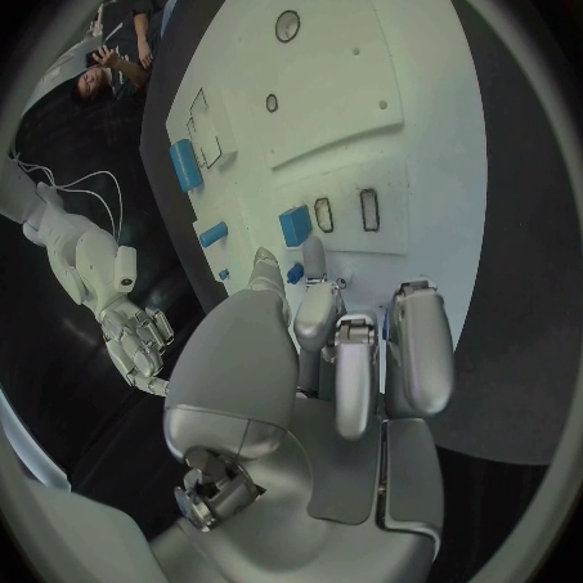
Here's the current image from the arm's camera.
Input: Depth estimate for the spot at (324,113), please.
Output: Looks like 3.6 inches.
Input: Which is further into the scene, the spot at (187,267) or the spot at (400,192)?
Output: It's the spot at (187,267).
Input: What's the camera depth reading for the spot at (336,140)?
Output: Roughly 3.9 inches from the viewpoint.
